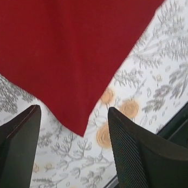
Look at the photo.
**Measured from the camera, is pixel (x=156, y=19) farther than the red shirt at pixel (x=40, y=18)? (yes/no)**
Yes

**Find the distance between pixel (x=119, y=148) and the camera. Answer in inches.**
4.3 in

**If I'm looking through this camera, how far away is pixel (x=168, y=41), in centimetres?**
27.0 cm

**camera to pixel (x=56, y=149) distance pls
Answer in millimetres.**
268 mm

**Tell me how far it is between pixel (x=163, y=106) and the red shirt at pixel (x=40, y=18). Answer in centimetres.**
19.6 cm

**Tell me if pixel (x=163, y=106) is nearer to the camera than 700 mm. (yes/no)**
Yes

